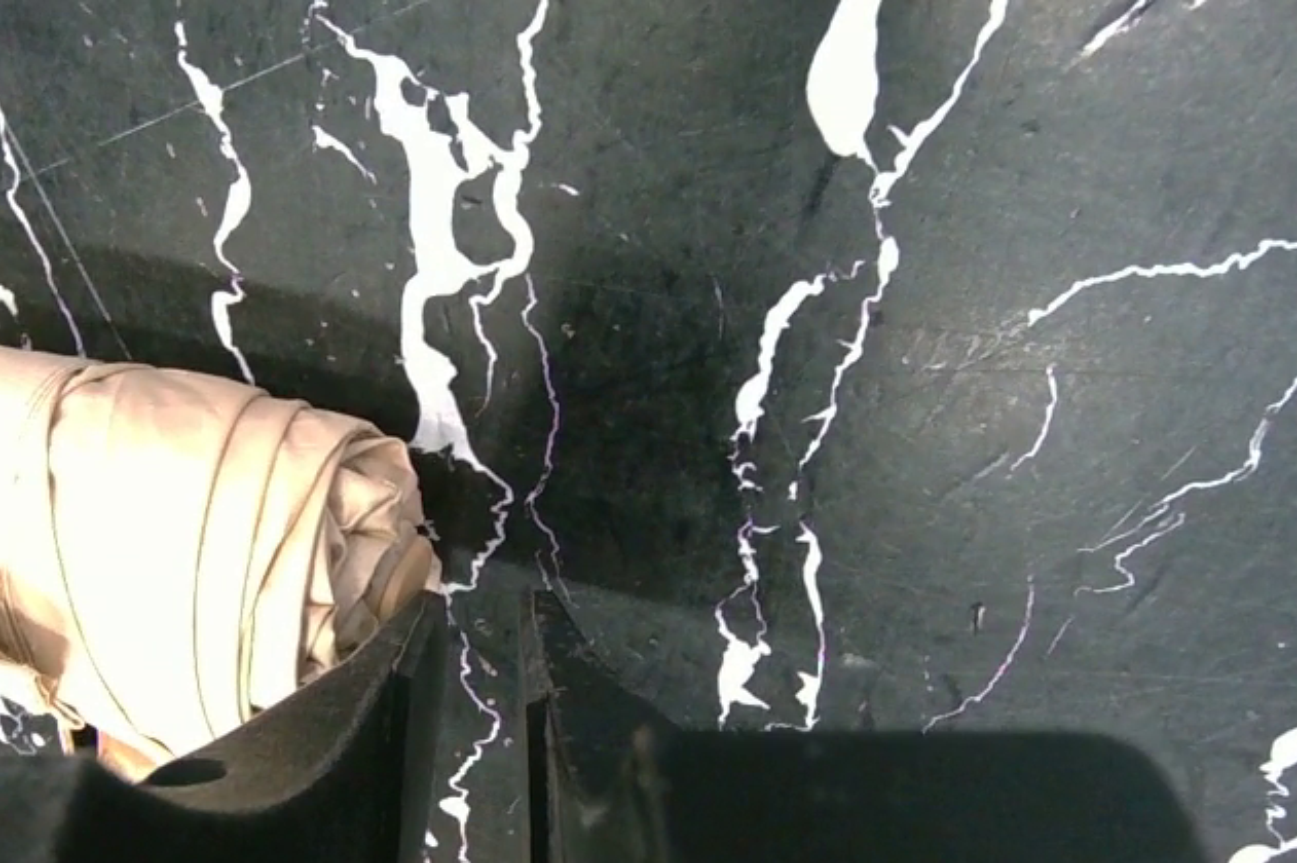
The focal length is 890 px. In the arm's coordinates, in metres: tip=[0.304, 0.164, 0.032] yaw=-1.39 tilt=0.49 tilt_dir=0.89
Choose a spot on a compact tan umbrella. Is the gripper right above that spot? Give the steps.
Compact tan umbrella: pixel (116, 535)
Where the gripper would land: (504, 557)
Error right in the image ≈ -0.041 m
Error up in the image ≈ 0.024 m
Image right, in the arm's axes = (cos(yaw), sin(yaw)) = (cos(-1.39), sin(-1.39)) = (0.180, -0.984)
Image up, in the arm's axes = (-sin(yaw), cos(yaw)) = (0.984, 0.180)
Move = error right · image right + error up · image up = -0.041 · (0.180, -0.984) + 0.024 · (0.984, 0.180) = (0.016, 0.045) m
Target = tip + move = (0.304, 0.164) + (0.016, 0.045) = (0.320, 0.209) m
Distance to move = √(0.016² + 0.045²) = 0.048 m
Lined up (within 0.02 m)? 0.048 ≥ 0.02, so no
